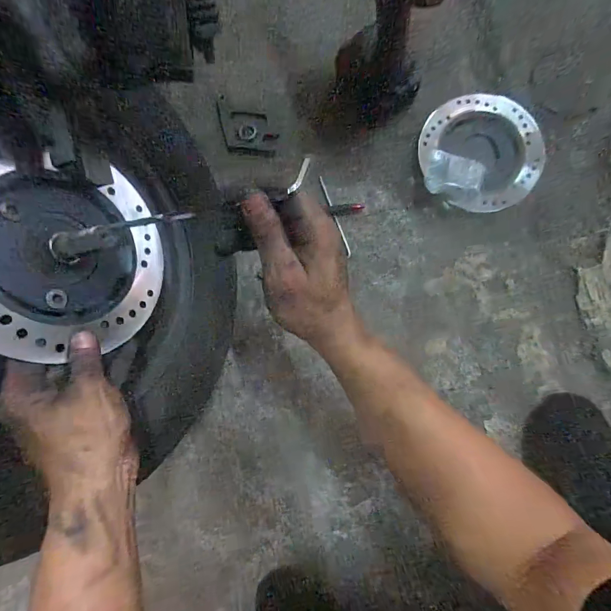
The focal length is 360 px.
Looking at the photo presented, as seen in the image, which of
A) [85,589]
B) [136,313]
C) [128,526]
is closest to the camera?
[85,589]

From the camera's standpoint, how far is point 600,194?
19.50 inches

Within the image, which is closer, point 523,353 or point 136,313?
point 136,313

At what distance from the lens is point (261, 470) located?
515 mm

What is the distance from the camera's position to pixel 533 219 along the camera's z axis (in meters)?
0.515

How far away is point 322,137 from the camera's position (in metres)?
0.541

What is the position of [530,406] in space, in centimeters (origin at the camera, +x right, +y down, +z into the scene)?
(28.9, 13.0, 46.6)

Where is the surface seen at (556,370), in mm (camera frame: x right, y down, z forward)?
(324, 84, 469)

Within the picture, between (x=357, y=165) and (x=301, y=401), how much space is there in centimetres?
35.4

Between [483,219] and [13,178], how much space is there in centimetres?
52.9

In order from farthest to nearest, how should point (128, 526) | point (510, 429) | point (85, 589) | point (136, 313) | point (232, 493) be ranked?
point (232, 493)
point (510, 429)
point (136, 313)
point (128, 526)
point (85, 589)

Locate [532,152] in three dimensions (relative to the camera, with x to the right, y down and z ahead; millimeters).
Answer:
(320, -215, 511)

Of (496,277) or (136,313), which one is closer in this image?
(136,313)

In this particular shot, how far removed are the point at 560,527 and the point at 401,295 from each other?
0.311m

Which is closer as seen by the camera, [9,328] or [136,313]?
[9,328]

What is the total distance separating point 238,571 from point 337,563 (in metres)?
0.135

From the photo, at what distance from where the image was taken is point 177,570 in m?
0.502

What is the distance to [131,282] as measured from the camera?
333 millimetres

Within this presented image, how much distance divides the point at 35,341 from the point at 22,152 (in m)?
0.138

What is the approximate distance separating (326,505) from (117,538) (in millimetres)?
338

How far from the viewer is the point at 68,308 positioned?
289 millimetres

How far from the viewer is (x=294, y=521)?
1.639 ft

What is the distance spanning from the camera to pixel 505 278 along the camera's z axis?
490 millimetres
